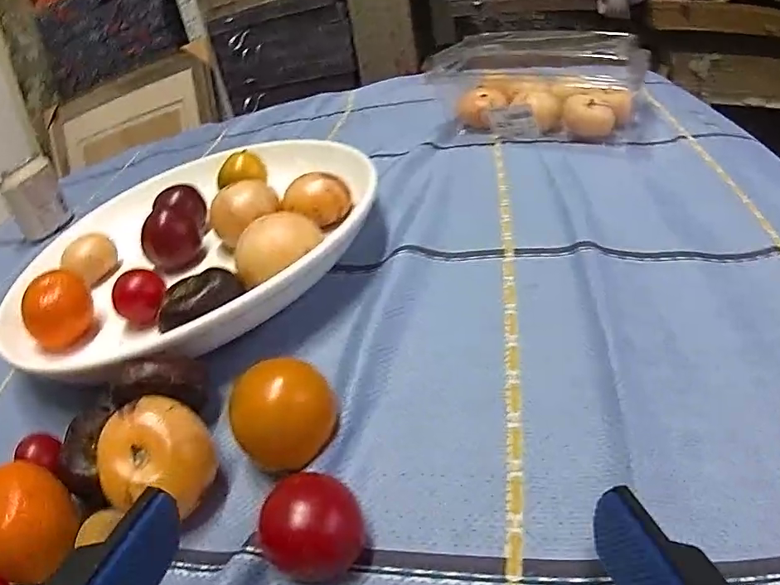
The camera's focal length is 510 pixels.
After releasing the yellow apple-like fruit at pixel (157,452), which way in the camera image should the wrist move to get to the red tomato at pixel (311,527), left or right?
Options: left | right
right

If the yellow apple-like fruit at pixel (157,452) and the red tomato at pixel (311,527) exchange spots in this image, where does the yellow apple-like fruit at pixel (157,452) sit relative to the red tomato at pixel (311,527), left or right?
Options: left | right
right

